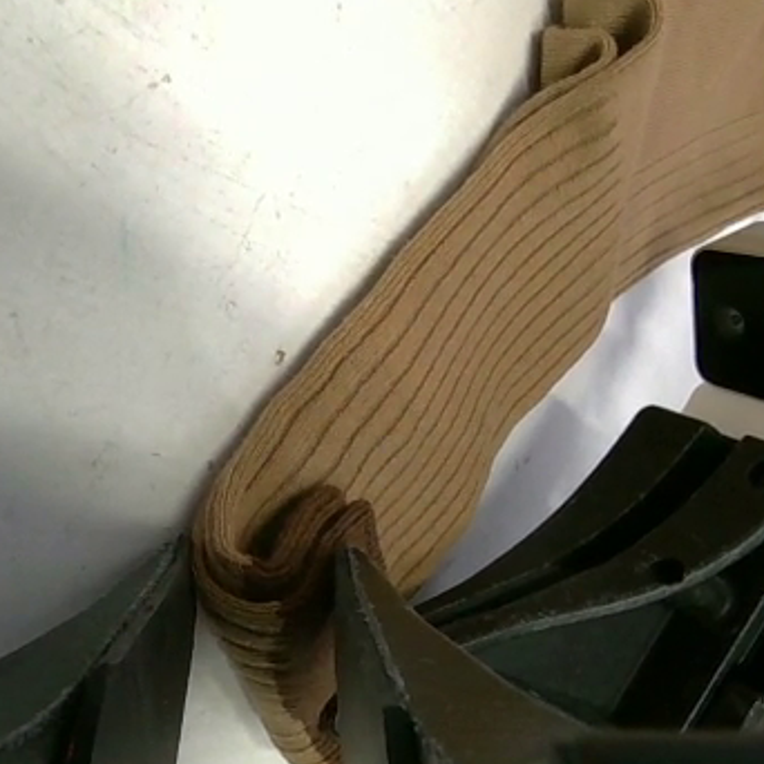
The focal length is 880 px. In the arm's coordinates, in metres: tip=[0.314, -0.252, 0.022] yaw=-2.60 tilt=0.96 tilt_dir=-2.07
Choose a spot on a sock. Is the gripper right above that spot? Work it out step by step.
Sock: at (686, 108)
Going straight down, the gripper lands at: (259, 563)
Offset right in the picture ≈ 0.158 m
Offset up in the picture ≈ 0.065 m
Picture right, in the arm's axes = (cos(yaw), sin(yaw)) = (cos(-2.60), sin(-2.60)) = (-0.857, -0.516)
Picture up, in the arm's axes = (-sin(yaw), cos(yaw)) = (0.516, -0.857)
Move = offset right * picture right + offset up * picture up = 0.158 * (-0.857, -0.516) + 0.065 * (0.516, -0.857) = (-0.102, -0.137) m
Target = tip + move = (0.314, -0.252) + (-0.102, -0.137) = (0.212, -0.389) m
Length of the move = sqrt((-0.102)^2 + (-0.137)^2) = 0.171 m
Lined up (within 0.02 m)? 0.171 >= 0.02, so no
